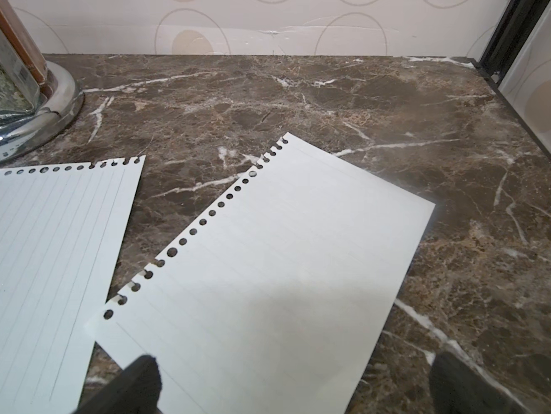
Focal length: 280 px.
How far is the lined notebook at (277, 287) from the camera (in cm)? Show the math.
Real size ≈ 14.5 cm
Endpoints: (204, 210), (361, 376)
Size in pixels = √((361 - 204)² + (376 - 210)²) = 228 px
Depth = focal length · real size / size in pixels = 280 · 14.5 / 228 = 17.8 cm
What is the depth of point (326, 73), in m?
0.337
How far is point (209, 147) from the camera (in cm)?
25.5
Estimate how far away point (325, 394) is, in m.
0.146
